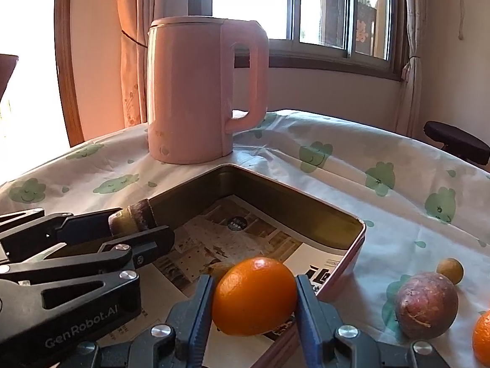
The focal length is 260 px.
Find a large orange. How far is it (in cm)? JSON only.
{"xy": [253, 295], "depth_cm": 9.9}
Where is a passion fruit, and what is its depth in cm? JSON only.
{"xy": [425, 304], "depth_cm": 12.8}
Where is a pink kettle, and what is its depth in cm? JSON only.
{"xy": [202, 93], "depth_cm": 32.0}
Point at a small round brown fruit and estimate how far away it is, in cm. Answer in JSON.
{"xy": [450, 270], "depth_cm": 17.5}
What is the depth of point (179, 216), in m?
0.237
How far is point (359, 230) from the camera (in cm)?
18.1
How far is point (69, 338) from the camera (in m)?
0.062
